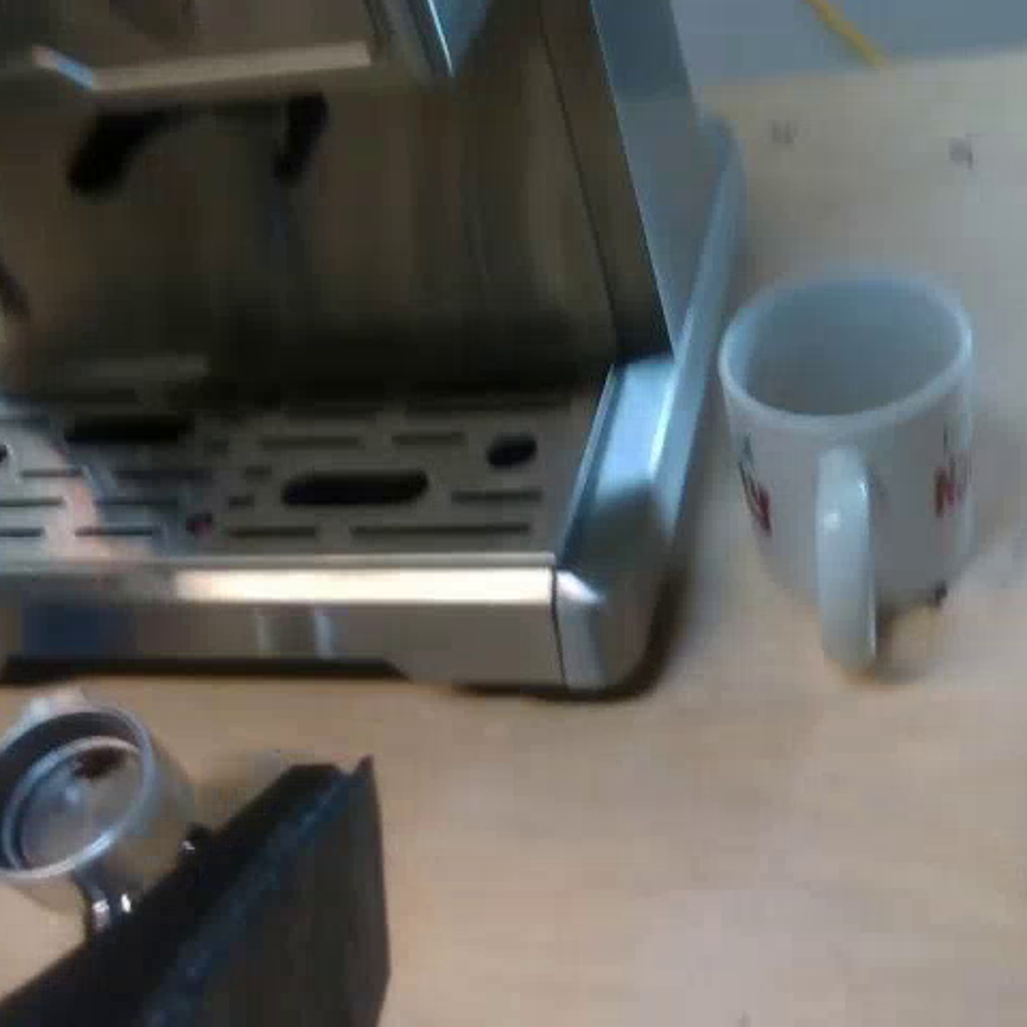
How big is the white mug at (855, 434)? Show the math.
Actual span: about 12.7 cm
Edge pixels: (837, 276), (879, 640)
Apparent span = sqrt((879 - 837)^2 + (640 - 276)^2) = 366 px
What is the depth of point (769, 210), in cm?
65.5
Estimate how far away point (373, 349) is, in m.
0.53
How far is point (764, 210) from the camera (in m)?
0.66
